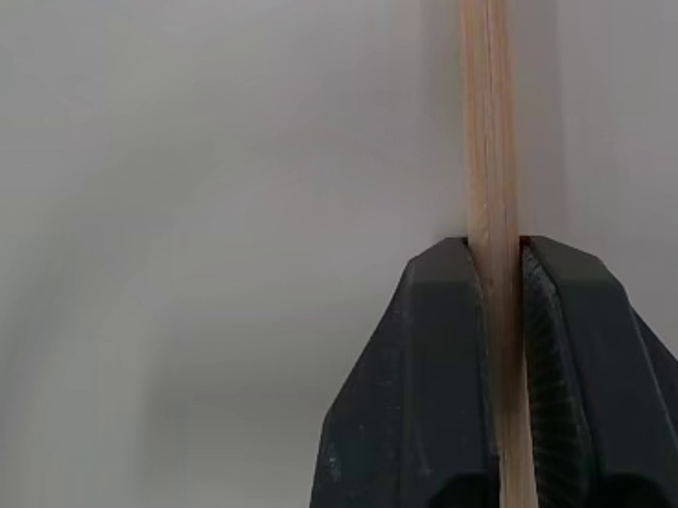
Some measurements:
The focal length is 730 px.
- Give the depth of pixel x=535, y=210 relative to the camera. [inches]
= 4.0
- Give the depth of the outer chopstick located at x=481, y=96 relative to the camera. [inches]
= 3.9
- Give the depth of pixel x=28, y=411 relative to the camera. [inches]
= 4.2
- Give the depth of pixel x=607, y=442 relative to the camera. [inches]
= 2.4
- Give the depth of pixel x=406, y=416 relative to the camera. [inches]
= 2.6
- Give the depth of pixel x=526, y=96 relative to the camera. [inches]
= 4.1
